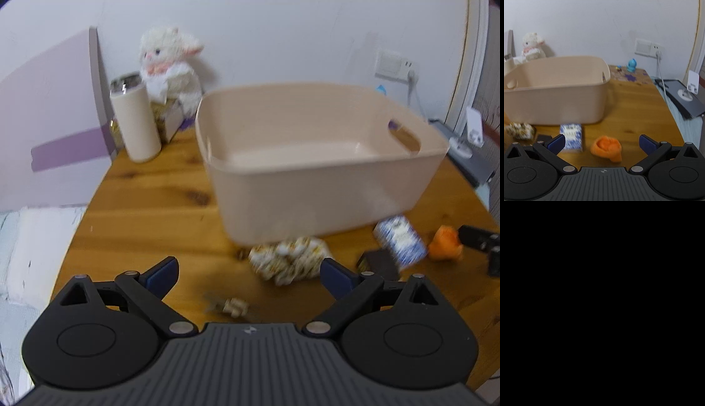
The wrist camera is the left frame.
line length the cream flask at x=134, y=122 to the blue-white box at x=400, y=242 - 42 cm.
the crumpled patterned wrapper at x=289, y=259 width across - 4 cm.
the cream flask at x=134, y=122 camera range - 34 cm.
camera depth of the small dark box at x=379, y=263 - 20 cm.
